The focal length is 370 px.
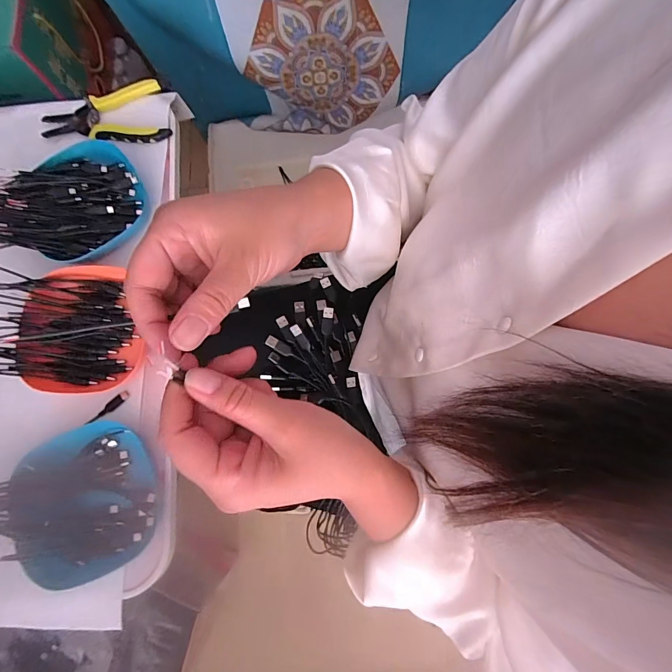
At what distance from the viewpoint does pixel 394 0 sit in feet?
2.038

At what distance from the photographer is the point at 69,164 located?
0.439m

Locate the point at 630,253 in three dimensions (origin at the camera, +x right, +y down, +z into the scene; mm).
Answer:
(131, -37, 164)

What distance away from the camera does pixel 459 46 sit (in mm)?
703

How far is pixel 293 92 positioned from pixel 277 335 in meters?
0.586

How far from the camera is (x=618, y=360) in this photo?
0.170m

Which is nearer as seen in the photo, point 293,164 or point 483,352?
point 483,352

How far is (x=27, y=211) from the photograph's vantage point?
418mm

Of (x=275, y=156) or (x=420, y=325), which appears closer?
(x=420, y=325)

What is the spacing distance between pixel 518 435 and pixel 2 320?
492 mm

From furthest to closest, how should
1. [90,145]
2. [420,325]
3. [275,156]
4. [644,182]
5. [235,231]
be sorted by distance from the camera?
[275,156], [90,145], [420,325], [235,231], [644,182]

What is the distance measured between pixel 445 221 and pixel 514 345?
0.109 m

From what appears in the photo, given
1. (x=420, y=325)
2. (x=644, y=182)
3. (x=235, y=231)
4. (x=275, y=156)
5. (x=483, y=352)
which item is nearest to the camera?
(x=644, y=182)

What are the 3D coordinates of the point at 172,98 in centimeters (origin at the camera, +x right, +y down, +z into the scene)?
(-21.9, -31.8, 49.5)

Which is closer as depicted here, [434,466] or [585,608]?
[585,608]

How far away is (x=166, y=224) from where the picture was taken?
0.653ft

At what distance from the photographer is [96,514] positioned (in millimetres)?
372

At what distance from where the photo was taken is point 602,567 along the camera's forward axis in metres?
0.167

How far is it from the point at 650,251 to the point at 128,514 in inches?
18.18

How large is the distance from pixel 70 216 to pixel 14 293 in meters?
0.105

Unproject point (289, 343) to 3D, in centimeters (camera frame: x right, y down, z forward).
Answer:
(-5.7, 0.9, 45.5)

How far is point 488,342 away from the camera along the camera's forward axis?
0.748ft

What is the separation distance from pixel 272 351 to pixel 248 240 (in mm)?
256
